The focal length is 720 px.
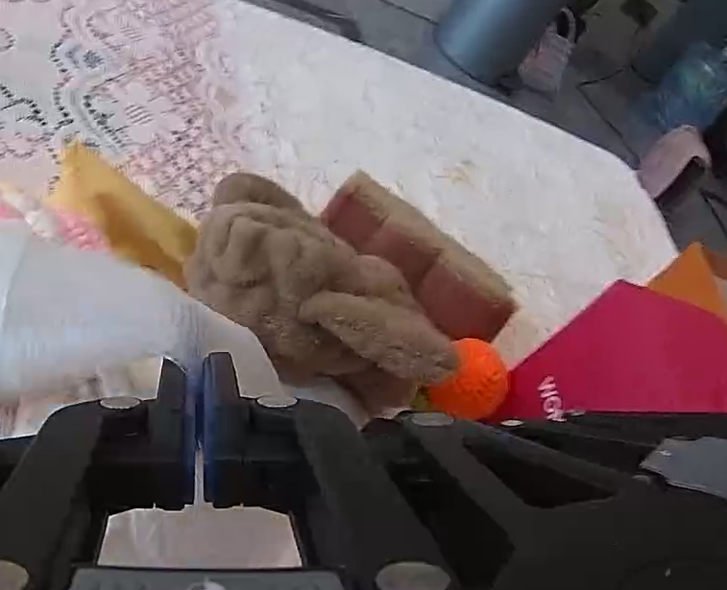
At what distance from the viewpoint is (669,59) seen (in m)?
2.530

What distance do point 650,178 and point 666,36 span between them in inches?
32.24

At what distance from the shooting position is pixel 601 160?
761mm

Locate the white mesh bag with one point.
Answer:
[48, 318]

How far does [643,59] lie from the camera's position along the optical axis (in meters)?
2.500

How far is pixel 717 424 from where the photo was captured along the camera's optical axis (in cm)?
23.0

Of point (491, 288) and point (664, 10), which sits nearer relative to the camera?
point (491, 288)

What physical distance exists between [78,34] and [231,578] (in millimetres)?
408

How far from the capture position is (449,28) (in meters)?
1.793

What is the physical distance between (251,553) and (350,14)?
1.603 meters

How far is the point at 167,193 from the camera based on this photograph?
0.359 meters

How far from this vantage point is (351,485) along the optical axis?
0.083m

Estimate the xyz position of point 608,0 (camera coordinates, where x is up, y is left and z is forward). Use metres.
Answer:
(0.982, -0.905, 2.267)

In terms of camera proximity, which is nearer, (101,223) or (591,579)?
(591,579)

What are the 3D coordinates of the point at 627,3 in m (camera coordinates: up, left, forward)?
(0.986, -0.991, 2.295)

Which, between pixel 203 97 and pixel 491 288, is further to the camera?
pixel 203 97

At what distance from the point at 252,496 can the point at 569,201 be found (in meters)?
0.586

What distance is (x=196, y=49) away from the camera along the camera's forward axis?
1.482 feet
